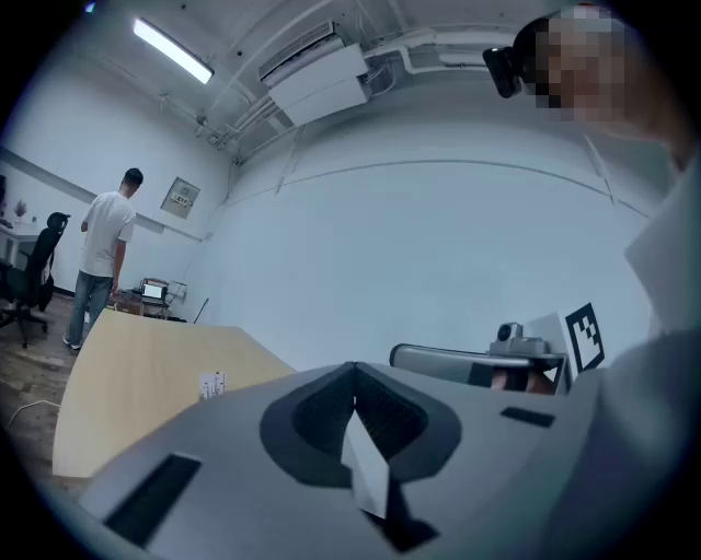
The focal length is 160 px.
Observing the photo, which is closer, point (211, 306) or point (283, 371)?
point (283, 371)

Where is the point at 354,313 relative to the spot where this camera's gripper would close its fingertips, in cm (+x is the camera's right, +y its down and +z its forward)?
(0.4, 10.9, 70.5)

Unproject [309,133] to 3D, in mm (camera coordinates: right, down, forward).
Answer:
(-534, -1851, 1634)

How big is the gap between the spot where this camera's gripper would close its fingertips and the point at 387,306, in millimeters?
664

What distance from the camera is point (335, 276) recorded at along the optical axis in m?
0.913

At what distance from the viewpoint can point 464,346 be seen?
0.572 m

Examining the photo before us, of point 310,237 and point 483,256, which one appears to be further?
point 310,237

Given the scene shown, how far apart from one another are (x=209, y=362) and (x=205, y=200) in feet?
9.173

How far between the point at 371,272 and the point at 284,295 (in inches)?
24.17

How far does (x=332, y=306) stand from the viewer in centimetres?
87.8

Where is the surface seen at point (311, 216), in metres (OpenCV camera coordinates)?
(-0.290, -0.468, 1.123)

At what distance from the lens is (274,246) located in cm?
123.3

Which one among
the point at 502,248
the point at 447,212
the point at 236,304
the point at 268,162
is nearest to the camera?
the point at 502,248

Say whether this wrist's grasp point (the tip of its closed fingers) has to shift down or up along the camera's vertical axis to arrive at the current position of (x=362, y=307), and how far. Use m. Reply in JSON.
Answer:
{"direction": "down", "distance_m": 0.080}

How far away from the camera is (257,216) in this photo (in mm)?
1505

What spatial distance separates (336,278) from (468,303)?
0.653m

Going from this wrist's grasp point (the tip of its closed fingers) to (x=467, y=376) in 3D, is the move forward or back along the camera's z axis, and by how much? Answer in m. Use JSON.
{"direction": "back", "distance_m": 0.021}

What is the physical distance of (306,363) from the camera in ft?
2.837

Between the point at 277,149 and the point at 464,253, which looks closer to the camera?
the point at 464,253

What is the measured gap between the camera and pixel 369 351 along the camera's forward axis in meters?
0.735

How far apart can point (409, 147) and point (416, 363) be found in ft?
4.347

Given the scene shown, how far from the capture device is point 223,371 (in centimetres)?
58.8

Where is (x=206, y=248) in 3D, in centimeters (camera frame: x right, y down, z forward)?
(-229.8, -51.0, 209.2)

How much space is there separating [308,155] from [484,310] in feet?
6.495

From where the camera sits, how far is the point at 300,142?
5.440 feet

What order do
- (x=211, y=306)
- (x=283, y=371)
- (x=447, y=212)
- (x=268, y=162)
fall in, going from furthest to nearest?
(x=268, y=162)
(x=211, y=306)
(x=283, y=371)
(x=447, y=212)

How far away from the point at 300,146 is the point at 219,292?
6.436 feet
